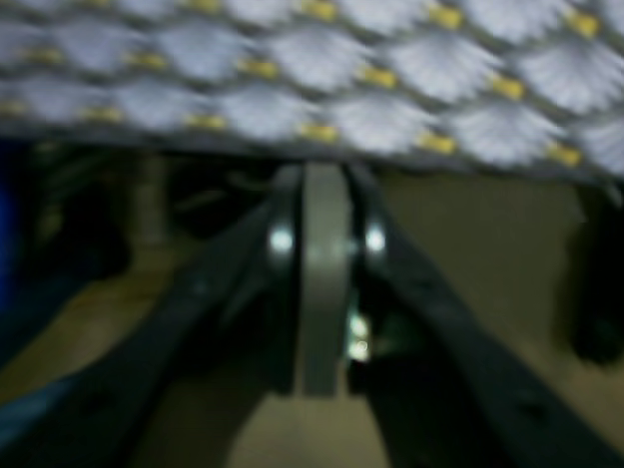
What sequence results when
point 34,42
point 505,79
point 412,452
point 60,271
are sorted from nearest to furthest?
1. point 412,452
2. point 505,79
3. point 34,42
4. point 60,271

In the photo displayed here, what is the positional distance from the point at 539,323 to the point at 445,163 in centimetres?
94.5

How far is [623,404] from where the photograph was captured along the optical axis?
103.1cm

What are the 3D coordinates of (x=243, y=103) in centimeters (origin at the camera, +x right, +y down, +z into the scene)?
(-2.3, -4.4, 18.4)

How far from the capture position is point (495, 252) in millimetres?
998

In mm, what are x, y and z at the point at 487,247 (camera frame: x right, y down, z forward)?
(324, 26, 999)

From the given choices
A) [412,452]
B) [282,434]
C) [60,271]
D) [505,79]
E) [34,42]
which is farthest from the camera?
[282,434]

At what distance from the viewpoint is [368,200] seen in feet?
0.35

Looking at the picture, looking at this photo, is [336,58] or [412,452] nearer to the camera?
[412,452]

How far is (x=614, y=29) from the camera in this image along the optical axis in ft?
0.52

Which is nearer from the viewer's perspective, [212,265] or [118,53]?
[212,265]

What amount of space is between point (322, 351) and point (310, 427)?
1.22 metres

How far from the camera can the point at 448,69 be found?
169 mm

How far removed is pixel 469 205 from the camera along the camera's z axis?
98.3cm

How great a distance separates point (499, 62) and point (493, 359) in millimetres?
122

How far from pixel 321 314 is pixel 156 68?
0.12 m

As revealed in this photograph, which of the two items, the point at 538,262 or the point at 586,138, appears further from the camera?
the point at 538,262

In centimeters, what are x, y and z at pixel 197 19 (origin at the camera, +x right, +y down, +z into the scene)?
(-3.8, -7.0, 17.8)

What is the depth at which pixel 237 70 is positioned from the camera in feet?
0.59

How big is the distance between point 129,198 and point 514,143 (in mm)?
965

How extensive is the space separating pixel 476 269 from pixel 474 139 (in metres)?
0.88

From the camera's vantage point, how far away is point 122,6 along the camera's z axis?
18.0 cm

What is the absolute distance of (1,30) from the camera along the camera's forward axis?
0.19 metres
